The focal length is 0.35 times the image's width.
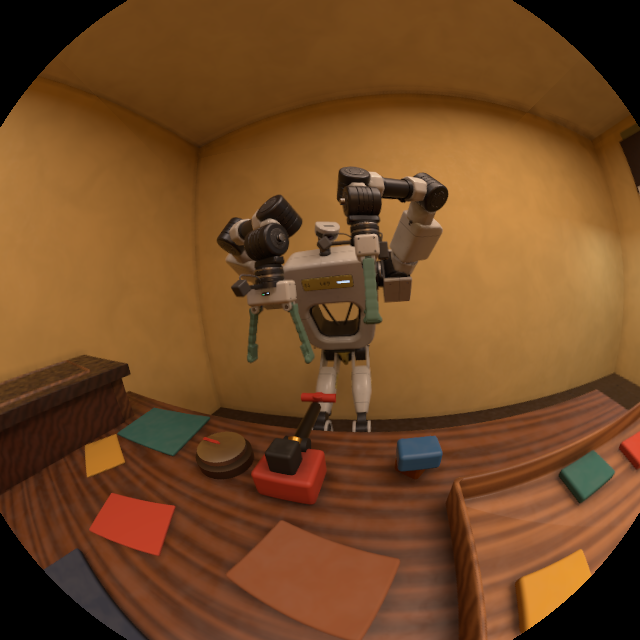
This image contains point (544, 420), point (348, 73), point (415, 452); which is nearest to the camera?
point (415, 452)

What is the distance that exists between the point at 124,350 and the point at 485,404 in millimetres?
3067

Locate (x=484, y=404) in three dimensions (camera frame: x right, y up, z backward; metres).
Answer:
(1.517, -0.779, -1.584)

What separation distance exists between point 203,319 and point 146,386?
94.7cm

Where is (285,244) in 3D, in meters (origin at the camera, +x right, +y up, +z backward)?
(-0.071, 0.156, -0.443)

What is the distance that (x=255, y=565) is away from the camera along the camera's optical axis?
7.78 inches

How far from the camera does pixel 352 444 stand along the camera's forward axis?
56.8 cm

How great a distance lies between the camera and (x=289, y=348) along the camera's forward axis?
1944mm

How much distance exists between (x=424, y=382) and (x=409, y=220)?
1472mm

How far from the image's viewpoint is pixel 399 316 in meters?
1.676

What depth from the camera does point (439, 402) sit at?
5.554ft

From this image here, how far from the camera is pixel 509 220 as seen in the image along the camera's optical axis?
4.239 feet

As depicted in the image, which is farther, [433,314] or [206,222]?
[206,222]

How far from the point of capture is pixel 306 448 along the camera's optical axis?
0.456 metres

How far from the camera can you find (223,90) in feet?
3.567

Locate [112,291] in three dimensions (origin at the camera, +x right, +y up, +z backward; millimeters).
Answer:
(-1519, 209, -1141)

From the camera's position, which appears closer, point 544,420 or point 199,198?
point 544,420

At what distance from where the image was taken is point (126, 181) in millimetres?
1100

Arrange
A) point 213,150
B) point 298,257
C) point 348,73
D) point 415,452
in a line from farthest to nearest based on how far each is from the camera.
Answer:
point 213,150, point 348,73, point 298,257, point 415,452

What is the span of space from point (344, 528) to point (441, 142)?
2.406m

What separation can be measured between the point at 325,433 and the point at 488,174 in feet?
7.361

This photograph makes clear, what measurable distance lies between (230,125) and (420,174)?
232.2cm
